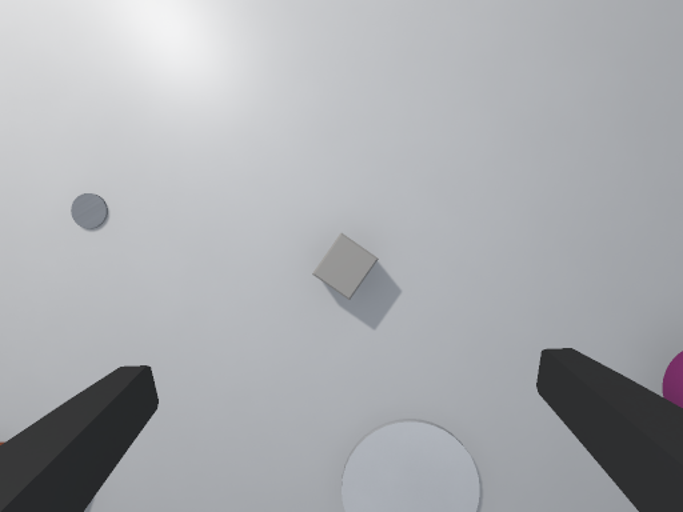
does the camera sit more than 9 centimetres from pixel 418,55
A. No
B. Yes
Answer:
B
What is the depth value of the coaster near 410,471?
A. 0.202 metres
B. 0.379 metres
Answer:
A
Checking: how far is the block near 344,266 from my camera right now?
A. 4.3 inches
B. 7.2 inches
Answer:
B
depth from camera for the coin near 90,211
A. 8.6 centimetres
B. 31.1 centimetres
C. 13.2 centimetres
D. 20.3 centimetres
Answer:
D
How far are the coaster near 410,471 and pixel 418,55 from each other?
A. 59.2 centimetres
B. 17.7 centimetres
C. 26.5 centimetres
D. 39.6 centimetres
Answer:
C
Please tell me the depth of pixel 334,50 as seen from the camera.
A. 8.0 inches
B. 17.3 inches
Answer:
A
